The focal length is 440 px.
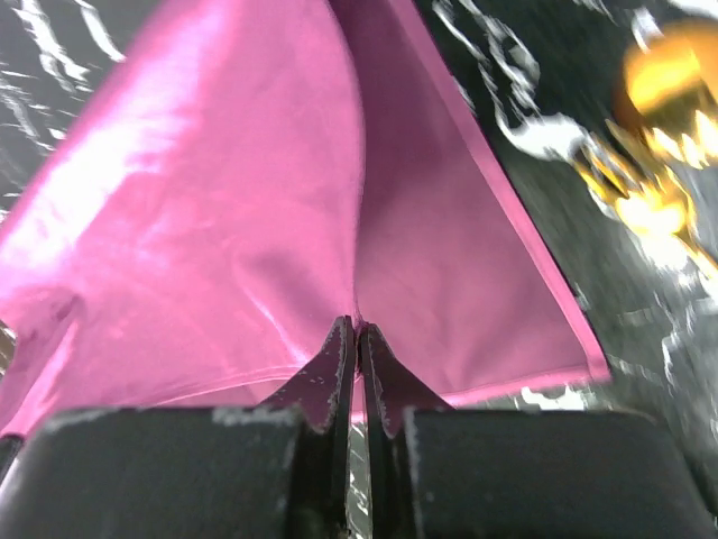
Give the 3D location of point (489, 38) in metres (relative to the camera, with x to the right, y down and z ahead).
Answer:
(0.051, -0.095, 0.176)

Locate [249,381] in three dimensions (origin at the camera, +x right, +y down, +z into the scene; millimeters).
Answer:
(-90, 84, 346)

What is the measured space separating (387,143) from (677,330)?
0.527 feet

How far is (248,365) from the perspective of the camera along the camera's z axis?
337mm

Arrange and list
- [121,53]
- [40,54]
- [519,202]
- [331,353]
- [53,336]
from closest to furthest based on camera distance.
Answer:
[331,353] → [519,202] → [121,53] → [40,54] → [53,336]

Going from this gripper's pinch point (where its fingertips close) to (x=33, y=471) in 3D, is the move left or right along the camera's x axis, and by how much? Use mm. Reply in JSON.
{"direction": "left", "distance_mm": 22}

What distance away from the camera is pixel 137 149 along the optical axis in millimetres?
283

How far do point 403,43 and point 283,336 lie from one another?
0.20 metres

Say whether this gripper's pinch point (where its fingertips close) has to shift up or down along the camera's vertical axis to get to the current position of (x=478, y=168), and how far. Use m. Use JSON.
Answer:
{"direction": "up", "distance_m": 0.068}

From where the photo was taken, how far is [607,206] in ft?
0.61

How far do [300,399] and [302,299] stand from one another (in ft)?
0.66

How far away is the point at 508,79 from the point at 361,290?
0.447 ft

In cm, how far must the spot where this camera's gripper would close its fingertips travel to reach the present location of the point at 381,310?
11.5

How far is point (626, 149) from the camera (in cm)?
17.4

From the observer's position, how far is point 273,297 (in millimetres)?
294

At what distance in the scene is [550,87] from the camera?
175mm

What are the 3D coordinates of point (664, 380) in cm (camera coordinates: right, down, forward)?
(14.8, 5.2, 21.3)

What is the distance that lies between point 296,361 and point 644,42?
0.26m

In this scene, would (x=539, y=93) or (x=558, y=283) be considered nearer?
(x=539, y=93)

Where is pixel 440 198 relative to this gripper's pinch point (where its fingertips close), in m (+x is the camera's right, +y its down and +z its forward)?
(0.039, -0.057, 0.067)

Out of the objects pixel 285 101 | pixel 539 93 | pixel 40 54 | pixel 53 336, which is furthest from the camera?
pixel 53 336

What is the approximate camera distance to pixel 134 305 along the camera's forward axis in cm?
36.6

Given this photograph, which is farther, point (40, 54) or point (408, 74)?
point (40, 54)

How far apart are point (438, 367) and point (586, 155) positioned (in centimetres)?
14.4

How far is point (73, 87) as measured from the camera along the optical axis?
28.0cm

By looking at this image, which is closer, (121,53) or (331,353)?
(331,353)

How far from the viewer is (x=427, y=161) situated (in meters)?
0.21
